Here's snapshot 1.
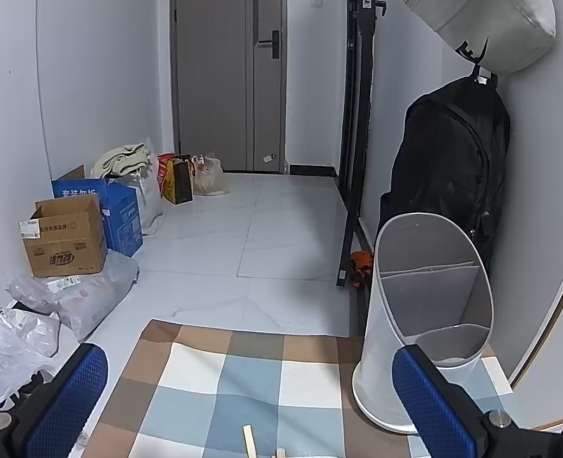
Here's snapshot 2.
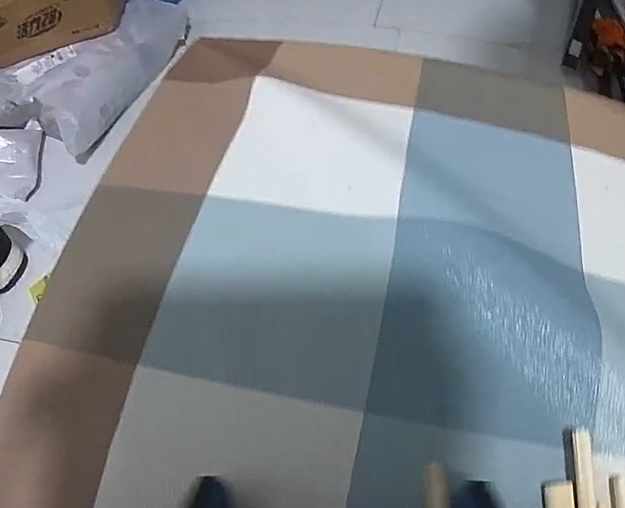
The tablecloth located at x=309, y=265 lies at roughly 15.3 centimeters from the camera.
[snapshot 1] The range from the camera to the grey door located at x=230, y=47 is 217.4 centimeters.
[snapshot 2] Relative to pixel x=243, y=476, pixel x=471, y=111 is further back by 7.7 centimeters.
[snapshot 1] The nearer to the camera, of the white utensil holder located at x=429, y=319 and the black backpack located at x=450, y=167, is the white utensil holder.
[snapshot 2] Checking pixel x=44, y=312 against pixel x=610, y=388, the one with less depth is pixel x=610, y=388.
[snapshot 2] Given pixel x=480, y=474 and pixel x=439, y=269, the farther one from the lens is pixel x=439, y=269.
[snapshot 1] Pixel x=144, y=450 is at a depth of 22.8 centimeters.
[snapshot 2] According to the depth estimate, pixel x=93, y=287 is 15.3 centimeters from the camera.
